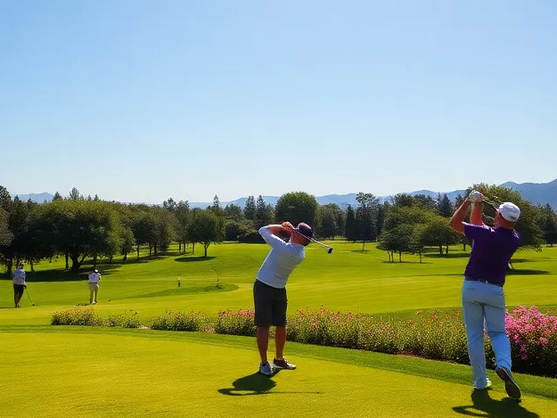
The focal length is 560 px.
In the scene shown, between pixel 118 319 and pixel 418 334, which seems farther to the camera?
pixel 118 319

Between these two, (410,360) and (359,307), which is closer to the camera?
(410,360)

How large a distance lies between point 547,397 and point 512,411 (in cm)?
125

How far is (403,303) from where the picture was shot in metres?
33.0

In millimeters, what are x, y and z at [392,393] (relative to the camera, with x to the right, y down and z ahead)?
(1506, 2481, 8004)

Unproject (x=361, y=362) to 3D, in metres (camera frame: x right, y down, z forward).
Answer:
(1.55, 2.94, 11.33)

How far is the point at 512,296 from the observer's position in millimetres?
34823

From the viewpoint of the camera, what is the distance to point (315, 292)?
41099 millimetres

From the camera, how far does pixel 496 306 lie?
8.58 meters

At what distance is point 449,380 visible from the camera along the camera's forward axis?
9493 mm

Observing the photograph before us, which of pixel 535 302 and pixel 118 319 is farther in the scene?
pixel 535 302

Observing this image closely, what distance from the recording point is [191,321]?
61.0 feet

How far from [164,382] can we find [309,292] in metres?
33.1

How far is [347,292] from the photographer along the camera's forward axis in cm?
4065

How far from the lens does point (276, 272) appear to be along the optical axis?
9565mm

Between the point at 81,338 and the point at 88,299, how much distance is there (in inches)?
1104

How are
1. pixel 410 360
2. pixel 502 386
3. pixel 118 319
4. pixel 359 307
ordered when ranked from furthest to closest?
pixel 359 307, pixel 118 319, pixel 410 360, pixel 502 386

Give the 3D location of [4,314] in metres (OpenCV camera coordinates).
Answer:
(-13.28, 5.09, 26.44)

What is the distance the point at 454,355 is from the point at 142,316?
47.9ft

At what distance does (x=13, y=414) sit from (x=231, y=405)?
2599 millimetres

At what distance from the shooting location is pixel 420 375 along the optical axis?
32.4 ft

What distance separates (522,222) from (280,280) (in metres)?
71.4

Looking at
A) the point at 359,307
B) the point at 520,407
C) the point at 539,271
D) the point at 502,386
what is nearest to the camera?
the point at 520,407
